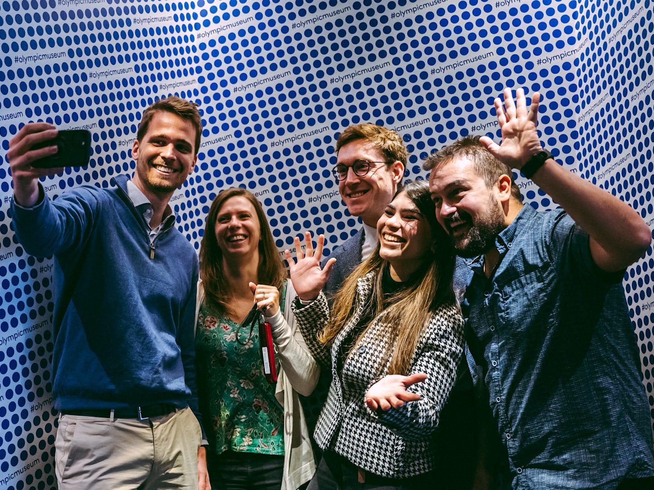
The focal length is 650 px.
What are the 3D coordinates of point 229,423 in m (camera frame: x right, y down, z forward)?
(-0.47, 0.87, 3.17)

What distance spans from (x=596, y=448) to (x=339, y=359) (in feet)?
3.61

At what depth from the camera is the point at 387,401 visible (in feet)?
7.69

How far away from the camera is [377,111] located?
3.95 m

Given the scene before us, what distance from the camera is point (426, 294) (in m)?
2.77

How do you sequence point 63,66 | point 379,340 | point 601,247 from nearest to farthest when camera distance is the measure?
point 601,247
point 379,340
point 63,66

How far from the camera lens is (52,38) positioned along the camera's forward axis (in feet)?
11.0

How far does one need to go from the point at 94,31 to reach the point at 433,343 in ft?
8.33

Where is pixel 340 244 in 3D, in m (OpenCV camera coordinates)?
(0.08, 0.00, 3.89)

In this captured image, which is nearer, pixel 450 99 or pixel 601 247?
pixel 601 247

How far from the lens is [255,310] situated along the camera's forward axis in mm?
3318

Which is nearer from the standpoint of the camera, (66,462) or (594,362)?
(594,362)

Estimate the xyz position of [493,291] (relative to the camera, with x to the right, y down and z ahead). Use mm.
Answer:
(650, 180, 2549)

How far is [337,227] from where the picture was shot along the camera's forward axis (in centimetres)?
393

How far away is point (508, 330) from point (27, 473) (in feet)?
7.32

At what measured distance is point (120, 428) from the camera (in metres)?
2.81

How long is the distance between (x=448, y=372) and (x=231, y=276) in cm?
136

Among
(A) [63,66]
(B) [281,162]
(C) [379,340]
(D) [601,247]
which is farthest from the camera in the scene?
(B) [281,162]

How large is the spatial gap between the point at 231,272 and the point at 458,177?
139 centimetres

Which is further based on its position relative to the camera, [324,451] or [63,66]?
[63,66]

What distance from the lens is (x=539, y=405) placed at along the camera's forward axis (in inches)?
92.7

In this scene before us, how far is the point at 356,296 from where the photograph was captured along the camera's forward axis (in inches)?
119

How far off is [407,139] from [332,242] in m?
0.76
